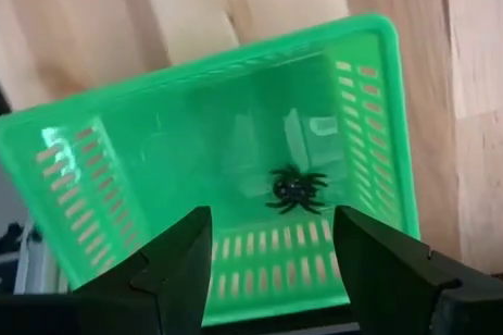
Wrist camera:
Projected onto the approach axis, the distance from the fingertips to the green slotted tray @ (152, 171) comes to 3.4 in.
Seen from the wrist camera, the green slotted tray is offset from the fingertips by 2.5 in to the left.
